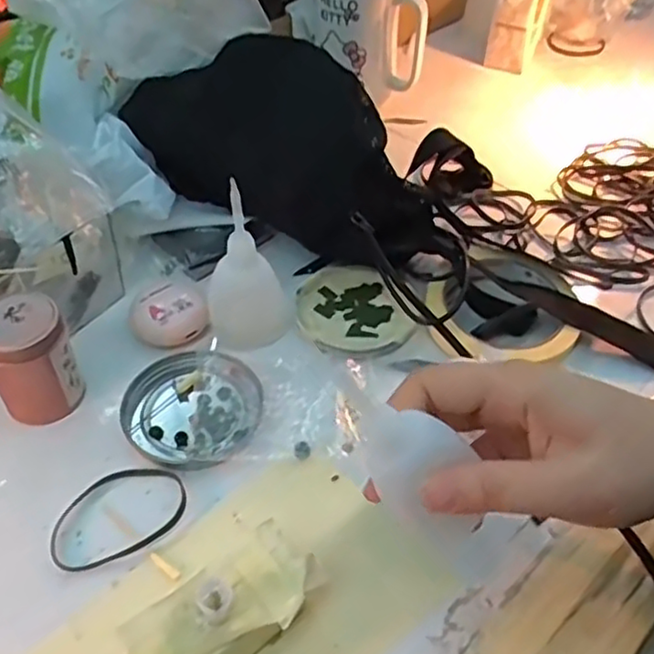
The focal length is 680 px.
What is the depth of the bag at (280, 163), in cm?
49.6
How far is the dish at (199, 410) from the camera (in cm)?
39.8
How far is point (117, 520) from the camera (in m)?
0.35
